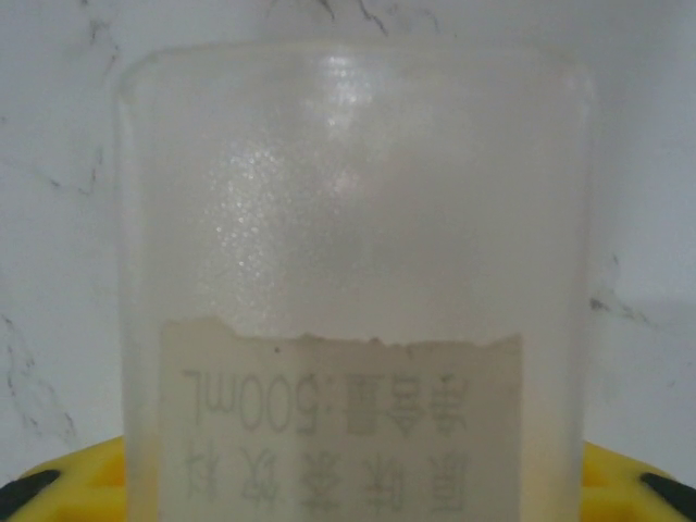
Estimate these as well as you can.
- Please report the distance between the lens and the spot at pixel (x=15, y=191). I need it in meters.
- 0.110 meters
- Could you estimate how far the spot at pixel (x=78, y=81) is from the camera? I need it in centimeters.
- 10.7 centimeters
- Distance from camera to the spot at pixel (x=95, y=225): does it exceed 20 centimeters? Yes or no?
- no
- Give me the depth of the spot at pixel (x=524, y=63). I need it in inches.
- 3.7 inches
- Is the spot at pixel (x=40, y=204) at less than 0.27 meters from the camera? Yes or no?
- yes
